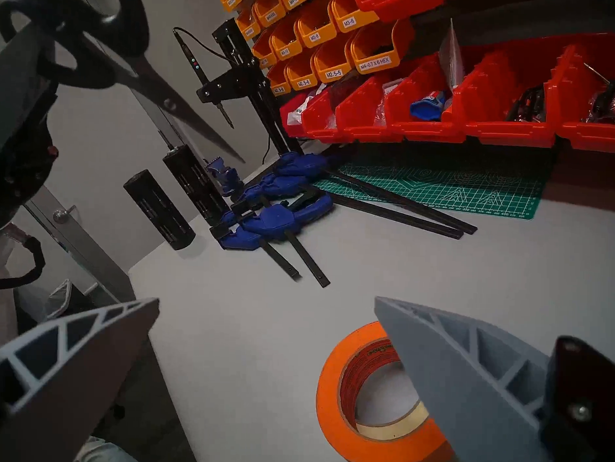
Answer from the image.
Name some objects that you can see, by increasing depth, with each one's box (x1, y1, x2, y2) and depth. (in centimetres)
- green cutting mat: [315, 143, 556, 219], 39.8 cm
- orange storage bin: [350, 19, 415, 74], 54.0 cm
- orange storage bin: [312, 34, 353, 84], 61.2 cm
- orange storage bin: [269, 18, 303, 61], 67.5 cm
- orange storage bin: [283, 51, 319, 90], 69.4 cm
- orange storage bin: [251, 30, 278, 69], 73.4 cm
- orange storage bin: [267, 62, 292, 96], 74.5 cm

